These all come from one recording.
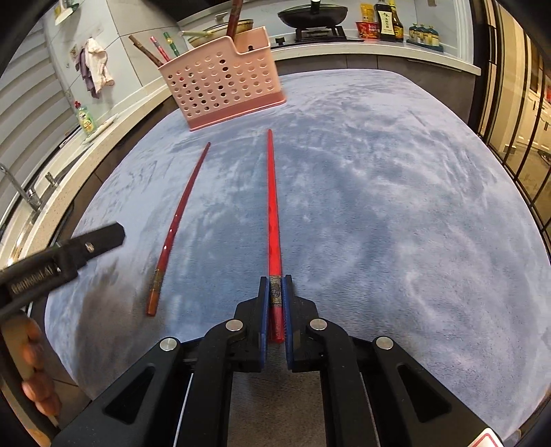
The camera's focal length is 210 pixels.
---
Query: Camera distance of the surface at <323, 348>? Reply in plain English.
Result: Around 68 millimetres.
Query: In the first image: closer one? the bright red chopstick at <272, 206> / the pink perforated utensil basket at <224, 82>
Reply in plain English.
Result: The bright red chopstick is in front.
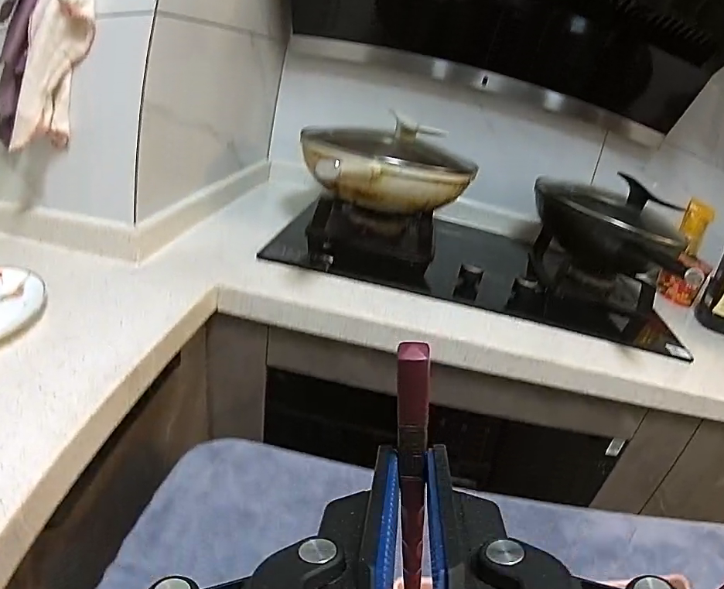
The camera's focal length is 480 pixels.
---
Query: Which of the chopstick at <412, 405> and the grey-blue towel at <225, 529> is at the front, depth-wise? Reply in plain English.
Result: Closer: the chopstick
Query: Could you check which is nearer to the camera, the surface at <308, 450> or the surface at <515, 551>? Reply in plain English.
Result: The surface at <515, 551>, I think.
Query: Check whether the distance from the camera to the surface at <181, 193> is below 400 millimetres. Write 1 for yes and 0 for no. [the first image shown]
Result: 1
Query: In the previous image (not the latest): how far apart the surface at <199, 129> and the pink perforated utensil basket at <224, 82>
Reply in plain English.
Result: It's about 99 millimetres.
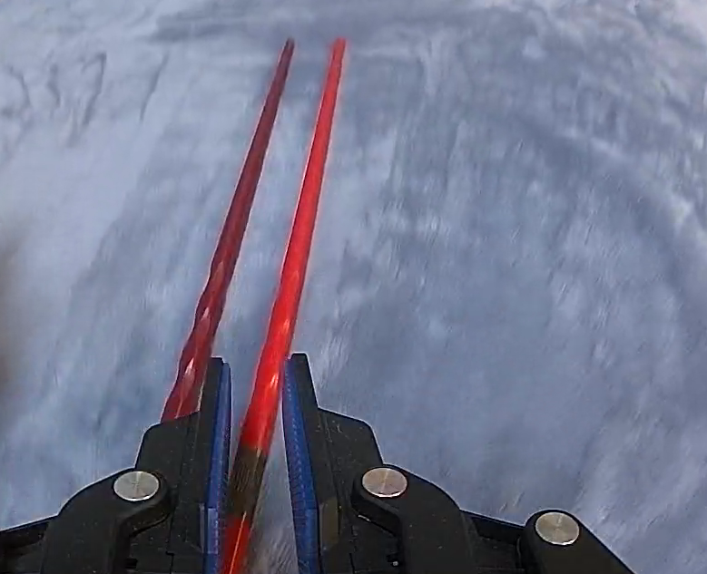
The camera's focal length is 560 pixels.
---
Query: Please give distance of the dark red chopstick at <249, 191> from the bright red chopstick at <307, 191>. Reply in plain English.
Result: ~22 millimetres
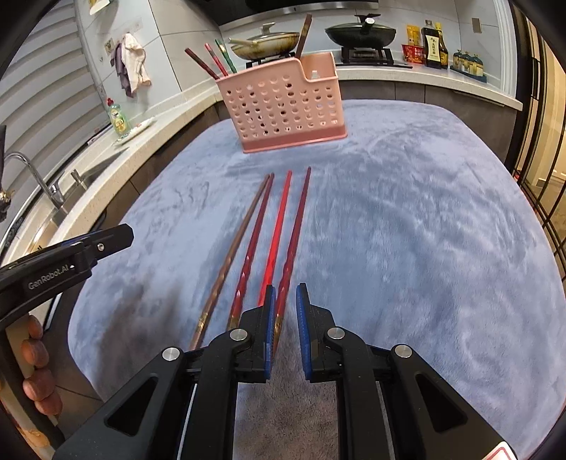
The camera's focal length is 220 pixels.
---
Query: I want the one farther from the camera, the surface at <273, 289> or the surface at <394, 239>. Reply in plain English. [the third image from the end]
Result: My answer is the surface at <394, 239>.
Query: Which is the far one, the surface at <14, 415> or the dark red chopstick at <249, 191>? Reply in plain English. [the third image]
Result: the dark red chopstick at <249, 191>
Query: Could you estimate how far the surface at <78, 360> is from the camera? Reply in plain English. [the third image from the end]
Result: It's roughly 434 millimetres from the lens.
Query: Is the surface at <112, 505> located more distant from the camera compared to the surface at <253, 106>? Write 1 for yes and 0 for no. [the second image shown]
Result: 0
